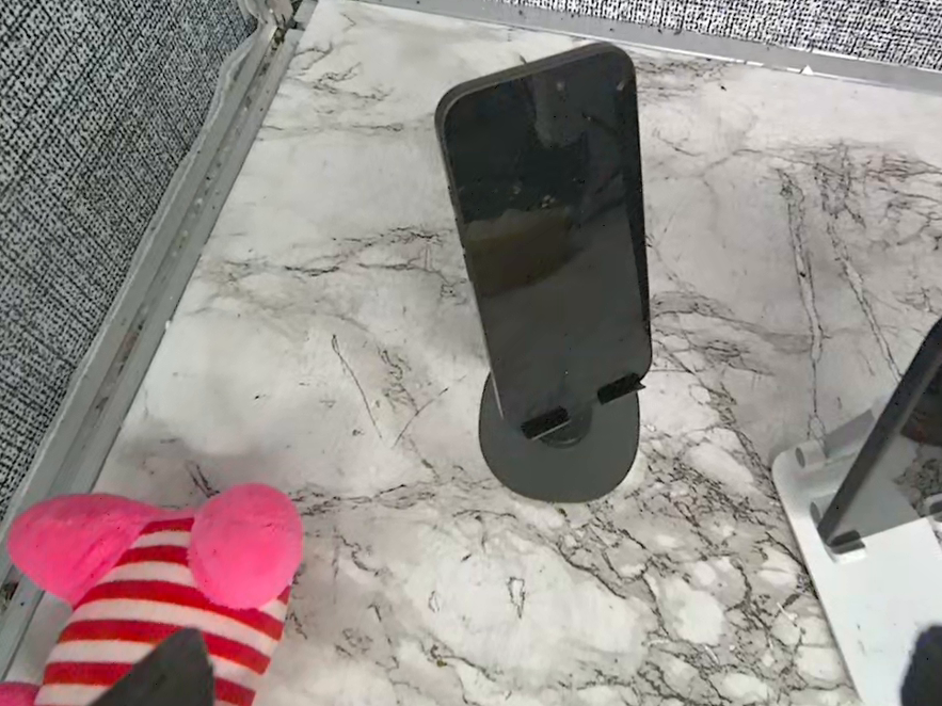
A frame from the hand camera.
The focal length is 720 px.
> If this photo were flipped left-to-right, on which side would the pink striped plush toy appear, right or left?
Right.
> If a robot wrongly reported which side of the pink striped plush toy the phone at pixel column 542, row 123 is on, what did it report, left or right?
Left.
